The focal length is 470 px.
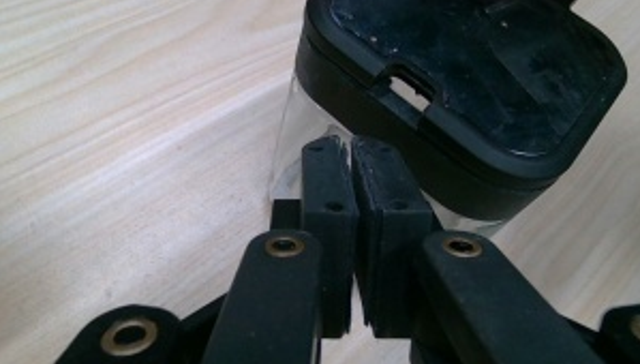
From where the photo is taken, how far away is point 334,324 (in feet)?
0.26

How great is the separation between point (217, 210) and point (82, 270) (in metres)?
0.05

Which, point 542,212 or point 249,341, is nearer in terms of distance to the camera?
point 249,341

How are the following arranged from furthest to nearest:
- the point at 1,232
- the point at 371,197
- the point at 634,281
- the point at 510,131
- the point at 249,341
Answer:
1. the point at 634,281
2. the point at 1,232
3. the point at 510,131
4. the point at 371,197
5. the point at 249,341

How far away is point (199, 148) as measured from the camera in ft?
0.61

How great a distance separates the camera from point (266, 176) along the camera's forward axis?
0.19 metres

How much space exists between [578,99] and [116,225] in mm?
147

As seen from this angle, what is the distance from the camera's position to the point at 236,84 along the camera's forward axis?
0.21 m

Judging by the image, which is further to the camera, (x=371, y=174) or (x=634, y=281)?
(x=634, y=281)

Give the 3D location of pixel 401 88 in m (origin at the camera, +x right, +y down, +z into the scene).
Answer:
(0.019, -0.022, 0.108)

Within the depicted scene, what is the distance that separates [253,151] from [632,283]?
0.561ft

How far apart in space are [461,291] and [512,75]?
6.8cm

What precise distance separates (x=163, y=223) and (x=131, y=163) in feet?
0.10

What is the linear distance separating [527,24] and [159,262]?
0.444ft

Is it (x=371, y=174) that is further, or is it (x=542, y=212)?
(x=542, y=212)

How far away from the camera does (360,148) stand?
0.10 meters

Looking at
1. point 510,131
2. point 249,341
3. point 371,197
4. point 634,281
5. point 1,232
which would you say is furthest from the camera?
point 634,281

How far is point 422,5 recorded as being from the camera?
0.391 ft

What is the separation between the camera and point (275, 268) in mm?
69

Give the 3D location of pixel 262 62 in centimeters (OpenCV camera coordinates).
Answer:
(-2.8, -5.7, 22.1)

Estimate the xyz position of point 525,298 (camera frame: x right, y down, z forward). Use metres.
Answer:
(0.027, 0.015, 0.062)

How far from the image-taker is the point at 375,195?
0.08 metres

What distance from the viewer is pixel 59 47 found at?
19.9 centimetres
